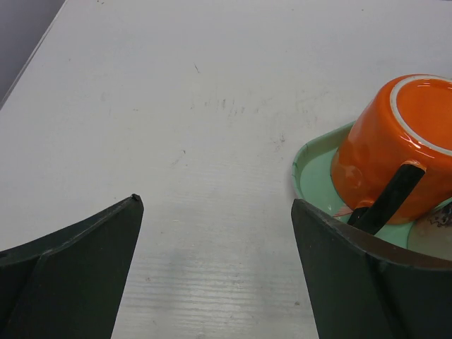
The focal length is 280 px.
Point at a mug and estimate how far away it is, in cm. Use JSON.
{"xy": [391, 166], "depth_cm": 18.1}
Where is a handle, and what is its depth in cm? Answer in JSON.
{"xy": [369, 219], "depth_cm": 18.3}
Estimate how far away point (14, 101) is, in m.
0.288
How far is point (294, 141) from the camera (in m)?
0.272
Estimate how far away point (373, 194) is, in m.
0.205
